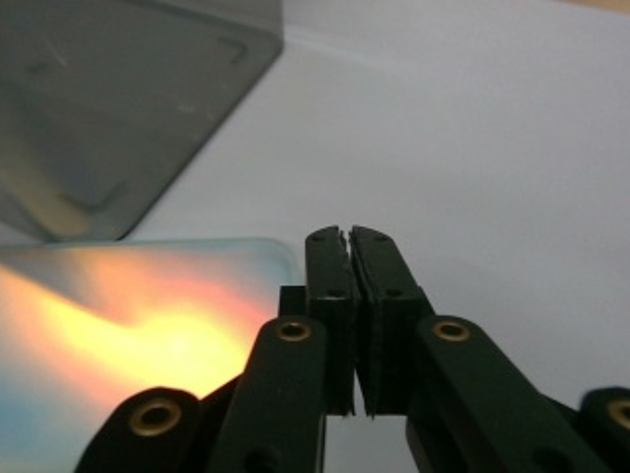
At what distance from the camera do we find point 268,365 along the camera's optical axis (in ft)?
0.201

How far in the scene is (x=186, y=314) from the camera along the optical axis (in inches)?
5.82

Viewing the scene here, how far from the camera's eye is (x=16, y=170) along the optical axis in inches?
7.23

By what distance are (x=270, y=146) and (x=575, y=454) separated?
0.168 meters

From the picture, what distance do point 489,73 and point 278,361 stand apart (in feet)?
0.708

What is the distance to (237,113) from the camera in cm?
20.6

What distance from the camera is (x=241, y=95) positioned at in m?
0.212

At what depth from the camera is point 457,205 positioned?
176mm

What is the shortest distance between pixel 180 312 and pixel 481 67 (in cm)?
19.5

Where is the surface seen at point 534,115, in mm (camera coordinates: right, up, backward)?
(106, 58, -207)

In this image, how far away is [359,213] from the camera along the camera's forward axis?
173 millimetres

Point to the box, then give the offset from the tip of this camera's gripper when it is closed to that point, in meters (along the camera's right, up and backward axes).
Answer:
(79, 109), offset (-0.123, 0.069, -0.095)

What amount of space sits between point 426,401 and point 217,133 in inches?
6.38

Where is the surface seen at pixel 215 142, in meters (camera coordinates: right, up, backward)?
(-0.046, 0.043, -0.195)

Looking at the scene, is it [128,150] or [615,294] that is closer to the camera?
[615,294]

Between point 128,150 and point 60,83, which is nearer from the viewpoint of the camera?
point 128,150

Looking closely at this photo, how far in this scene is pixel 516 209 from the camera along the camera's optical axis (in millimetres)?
175
